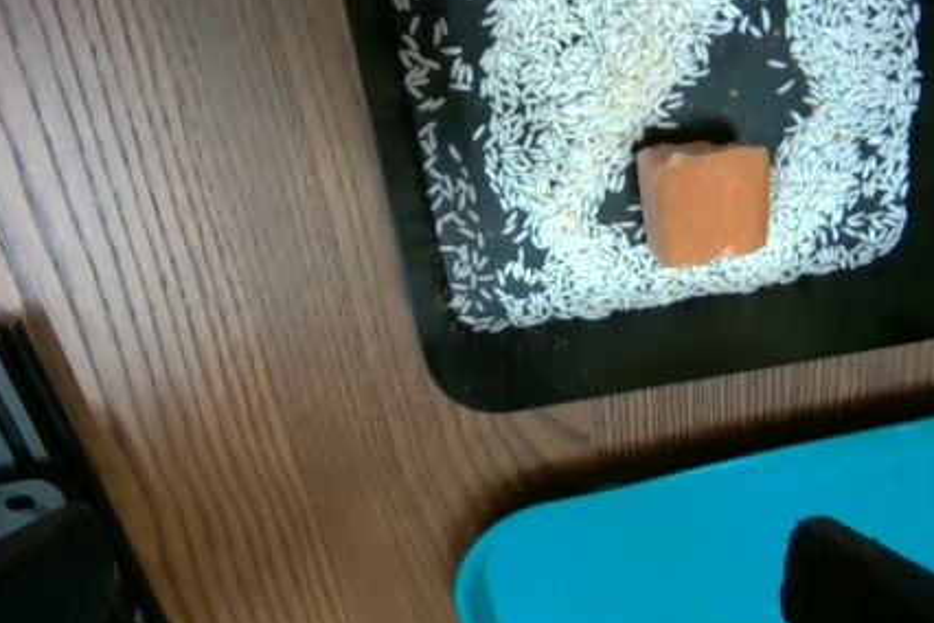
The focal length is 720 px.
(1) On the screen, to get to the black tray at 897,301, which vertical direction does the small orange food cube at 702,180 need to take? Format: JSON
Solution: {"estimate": "down"}
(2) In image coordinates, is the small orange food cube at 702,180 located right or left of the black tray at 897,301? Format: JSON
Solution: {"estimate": "left"}
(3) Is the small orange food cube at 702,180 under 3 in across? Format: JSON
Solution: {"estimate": true}
